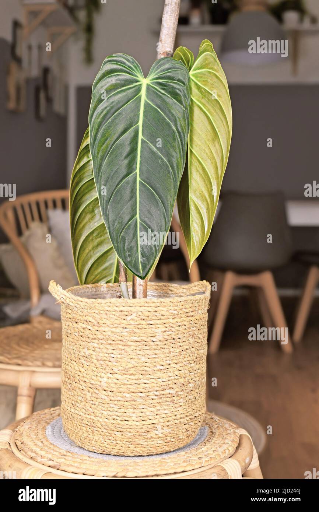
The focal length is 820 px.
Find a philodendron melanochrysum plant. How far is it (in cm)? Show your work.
Location: (148, 161)
Endpoints: (98, 282), (205, 40)
Size in the image = sqrt((205 - 98)**2 + (282 - 40)**2) = 265 px
Real size ~ 34.7 cm
Distance = focal length * real size / size in the image = 820 * 34.7 / 265 = 107.4 cm
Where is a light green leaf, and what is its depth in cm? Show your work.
Location: (203, 145)
Endpoints: (191, 262), (210, 42)
Size in the image = sqrt((210 - 191)**2 + (262 - 42)**2) = 221 px
Real size ~ 31.2 cm
Distance = focal length * real size / size in the image = 820 * 31.2 / 221 = 115.8 cm
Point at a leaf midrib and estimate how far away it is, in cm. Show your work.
Location: (137, 166)
Endpoints: (140, 273), (144, 80)
Size in the image = sqrt((144 - 140)**2 + (273 - 80)**2) = 193 px
Real size ~ 25.6 cm
Distance = focal length * real size / size in the image = 820 * 25.6 / 193 = 108.8 cm
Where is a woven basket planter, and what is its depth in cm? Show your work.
Location: (133, 367)
Endpoints: (126, 455), (150, 282)
Size in the image = sqrt((150 - 126)**2 + (455 - 282)**2) = 175 px
Real size ~ 24.1 cm
Distance = focal length * real size / size in the image = 820 * 24.1 / 175 = 112.9 cm
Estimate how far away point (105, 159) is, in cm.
107.0
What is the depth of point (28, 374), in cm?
152.6
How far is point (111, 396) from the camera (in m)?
1.129
